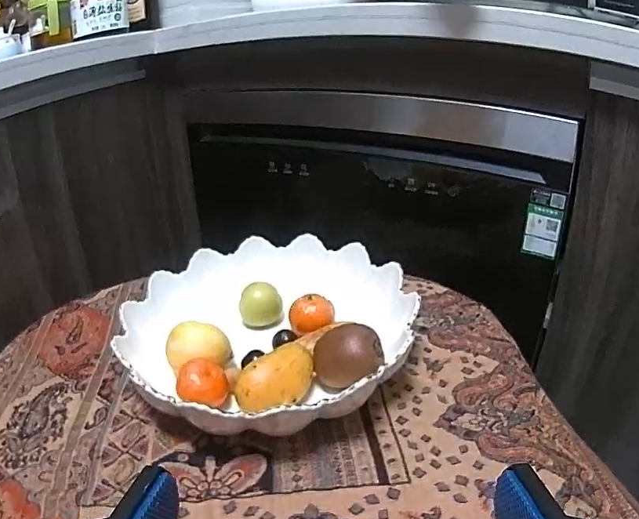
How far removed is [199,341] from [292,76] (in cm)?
40.1

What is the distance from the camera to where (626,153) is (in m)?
0.46

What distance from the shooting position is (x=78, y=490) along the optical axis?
325 millimetres

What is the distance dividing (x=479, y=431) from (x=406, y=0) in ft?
2.30

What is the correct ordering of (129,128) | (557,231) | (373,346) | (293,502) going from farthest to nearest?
(129,128)
(557,231)
(373,346)
(293,502)

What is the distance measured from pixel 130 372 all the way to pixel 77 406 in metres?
0.12

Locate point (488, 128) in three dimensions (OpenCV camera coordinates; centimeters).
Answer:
(19.6, -16.0, 53.3)

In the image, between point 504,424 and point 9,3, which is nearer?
point 504,424

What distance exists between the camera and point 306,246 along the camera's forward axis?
55.9 centimetres

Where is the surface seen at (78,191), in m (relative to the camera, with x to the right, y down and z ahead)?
(-0.362, -0.114, 0.666)

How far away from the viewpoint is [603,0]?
1.789 ft

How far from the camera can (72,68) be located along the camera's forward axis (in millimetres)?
584

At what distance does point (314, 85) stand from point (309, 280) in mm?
275

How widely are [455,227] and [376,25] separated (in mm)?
274

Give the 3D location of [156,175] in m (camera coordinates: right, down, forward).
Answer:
(-0.281, -0.152, 0.802)

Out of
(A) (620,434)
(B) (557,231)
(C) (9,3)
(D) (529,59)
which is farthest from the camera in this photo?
(C) (9,3)

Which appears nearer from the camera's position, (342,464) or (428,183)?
(342,464)

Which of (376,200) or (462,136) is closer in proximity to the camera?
(462,136)

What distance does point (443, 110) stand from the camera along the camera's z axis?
21.76 inches

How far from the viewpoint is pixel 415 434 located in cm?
37.4

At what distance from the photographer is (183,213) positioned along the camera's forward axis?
0.85 metres

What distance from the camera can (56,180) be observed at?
627 mm

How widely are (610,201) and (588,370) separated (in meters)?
0.24
